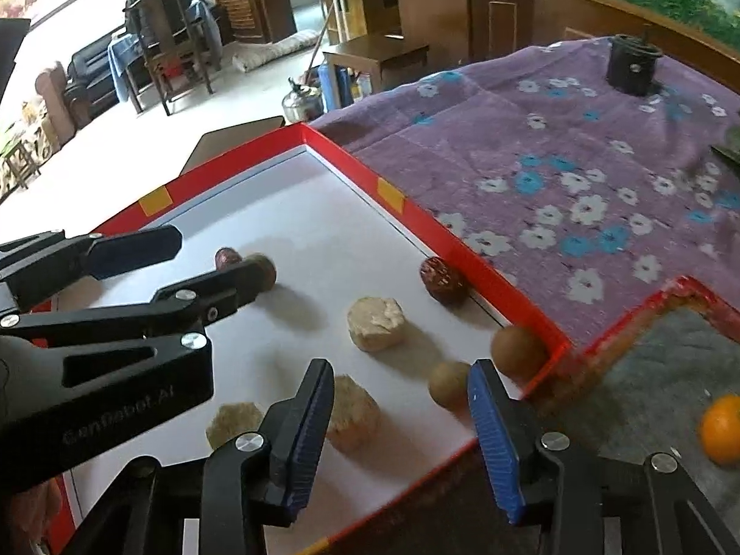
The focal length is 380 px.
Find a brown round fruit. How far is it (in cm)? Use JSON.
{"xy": [447, 382], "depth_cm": 14.8}
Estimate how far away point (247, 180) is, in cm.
27.3
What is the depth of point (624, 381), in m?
0.150
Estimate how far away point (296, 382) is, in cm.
16.9
